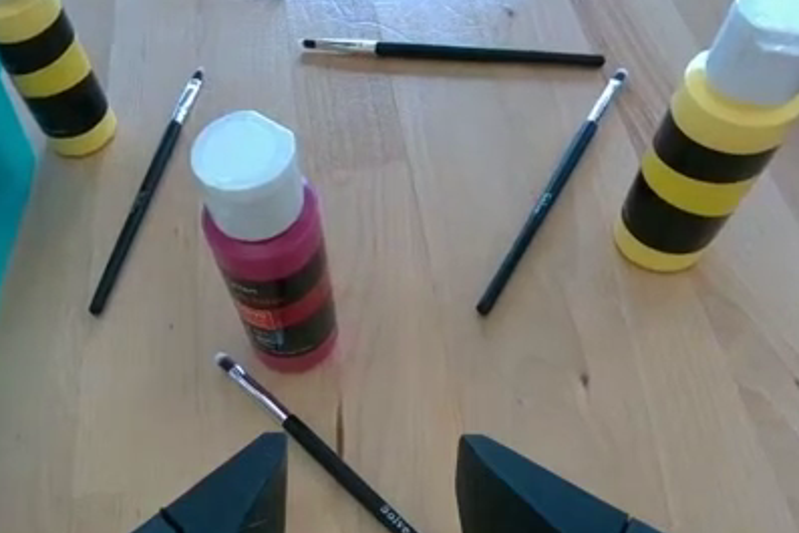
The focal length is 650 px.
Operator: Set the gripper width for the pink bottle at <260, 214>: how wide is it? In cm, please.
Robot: 3 cm
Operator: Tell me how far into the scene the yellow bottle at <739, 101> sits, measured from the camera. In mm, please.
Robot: 179 mm
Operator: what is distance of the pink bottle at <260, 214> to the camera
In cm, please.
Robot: 17 cm
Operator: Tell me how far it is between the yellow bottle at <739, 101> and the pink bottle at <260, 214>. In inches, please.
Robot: 5 in
